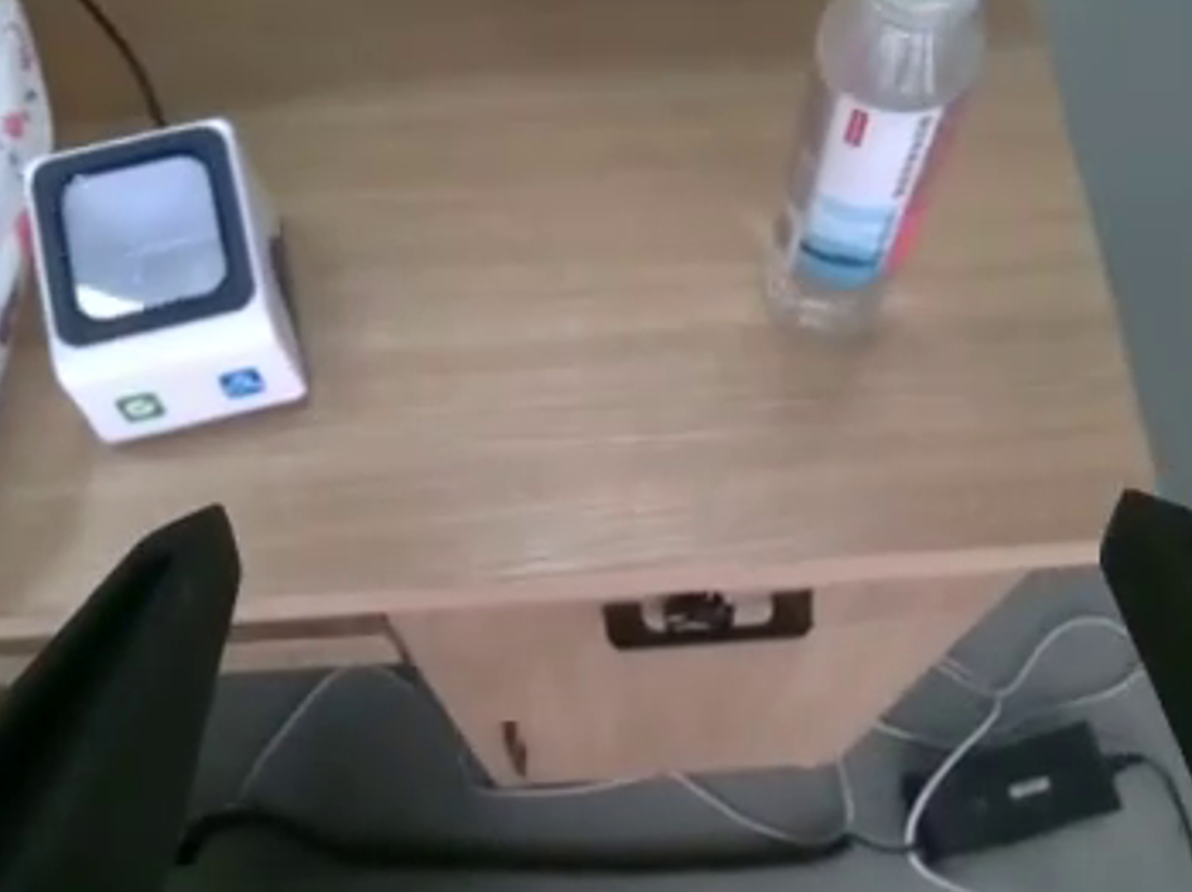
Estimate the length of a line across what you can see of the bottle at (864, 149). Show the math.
Real span ≈ 5.0 cm
Edges: (799, 136), (936, 165)
Span in the image = √((936 - 799)² + (165 - 136)²) = 140 px
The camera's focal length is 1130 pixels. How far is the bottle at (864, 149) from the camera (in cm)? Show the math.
Distance from the camera = focal length · real span / span in the image = 1130 · 5.0 / 140 = 40.4 cm
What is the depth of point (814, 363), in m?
0.520
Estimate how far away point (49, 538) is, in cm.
49.8
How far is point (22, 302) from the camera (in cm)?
53.8
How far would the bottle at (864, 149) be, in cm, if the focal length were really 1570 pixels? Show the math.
Distance from the camera = focal length · real span / span in the image = 1570 · 5.0 / 140 = 56.1 cm
